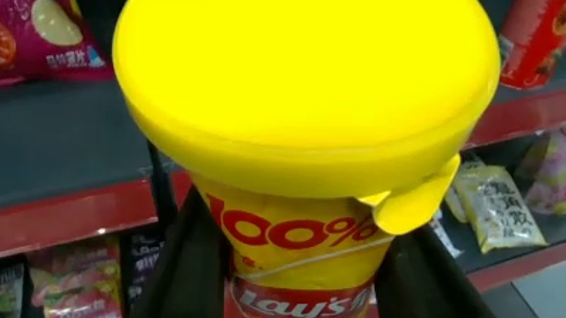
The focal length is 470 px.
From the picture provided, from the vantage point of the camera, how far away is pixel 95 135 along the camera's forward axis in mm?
420

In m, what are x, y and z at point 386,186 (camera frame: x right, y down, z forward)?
(0.015, 0.004, 0.068)

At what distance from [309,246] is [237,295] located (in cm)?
3.3

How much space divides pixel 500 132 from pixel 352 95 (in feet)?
1.574

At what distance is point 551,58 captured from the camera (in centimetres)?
49.6

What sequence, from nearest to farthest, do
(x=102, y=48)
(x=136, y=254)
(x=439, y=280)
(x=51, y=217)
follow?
1. (x=439, y=280)
2. (x=51, y=217)
3. (x=102, y=48)
4. (x=136, y=254)

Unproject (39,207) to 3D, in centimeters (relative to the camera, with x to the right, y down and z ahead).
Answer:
(-19.7, 4.0, 35.9)

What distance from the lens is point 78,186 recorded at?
0.371m

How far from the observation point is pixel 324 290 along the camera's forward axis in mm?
94

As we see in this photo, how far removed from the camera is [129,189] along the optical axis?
0.379 meters

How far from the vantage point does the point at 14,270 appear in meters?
0.754

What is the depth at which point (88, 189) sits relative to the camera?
0.371 m

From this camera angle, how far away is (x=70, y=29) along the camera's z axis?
18.25 inches

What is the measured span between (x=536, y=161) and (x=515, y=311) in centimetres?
57.4

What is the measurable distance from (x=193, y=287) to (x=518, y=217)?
0.953 meters

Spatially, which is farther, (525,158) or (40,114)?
(525,158)

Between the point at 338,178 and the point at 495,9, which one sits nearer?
the point at 338,178

